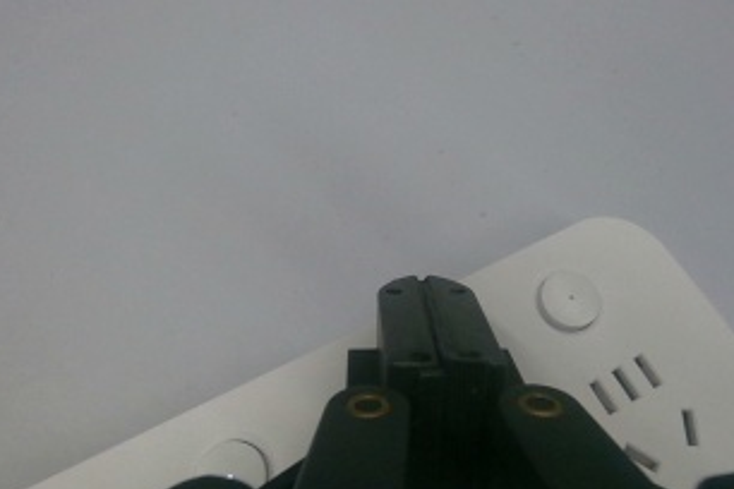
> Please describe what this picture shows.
A black gripper with its jaws closed is held over a white power strip with round buttons and socket slots, on a plain light grey surface.
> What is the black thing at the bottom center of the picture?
A closed robot gripper
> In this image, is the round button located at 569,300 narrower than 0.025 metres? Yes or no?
Yes.
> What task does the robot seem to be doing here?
It seems to be working with a white power strip, perhaps about to press one of its buttons.
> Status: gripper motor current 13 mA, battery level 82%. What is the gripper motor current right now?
13 mA
